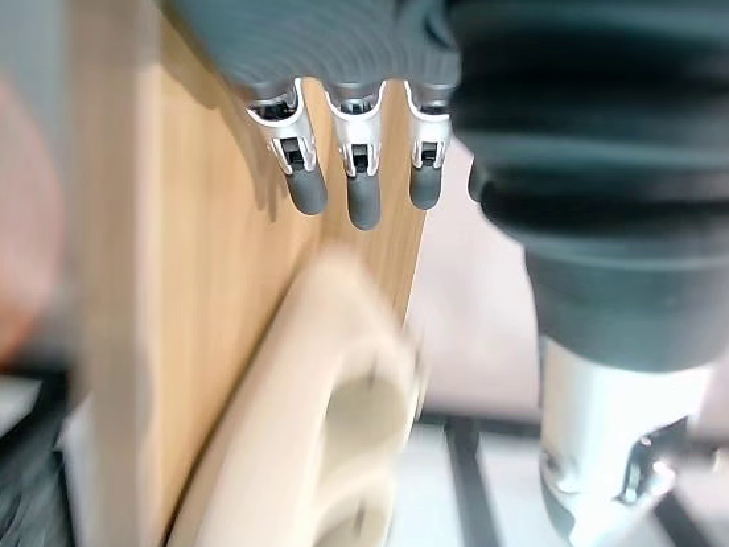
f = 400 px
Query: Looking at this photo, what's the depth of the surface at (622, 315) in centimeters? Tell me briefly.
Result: Depth: 5.4 centimeters.
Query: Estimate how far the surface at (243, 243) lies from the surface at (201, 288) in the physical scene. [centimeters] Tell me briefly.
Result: About 2.2 centimeters.
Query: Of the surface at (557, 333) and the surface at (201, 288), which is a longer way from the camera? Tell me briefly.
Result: The surface at (201, 288) is further away.
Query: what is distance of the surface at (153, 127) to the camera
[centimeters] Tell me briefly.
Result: It's about 8.4 centimeters away.
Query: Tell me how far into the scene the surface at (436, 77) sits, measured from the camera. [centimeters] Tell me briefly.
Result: I'd estimate 8.5 centimeters.
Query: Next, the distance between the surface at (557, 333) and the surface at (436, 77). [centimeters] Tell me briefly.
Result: That's roughly 5.8 centimeters.
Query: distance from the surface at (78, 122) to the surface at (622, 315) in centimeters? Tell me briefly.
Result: Around 10.2 centimeters, point to point.
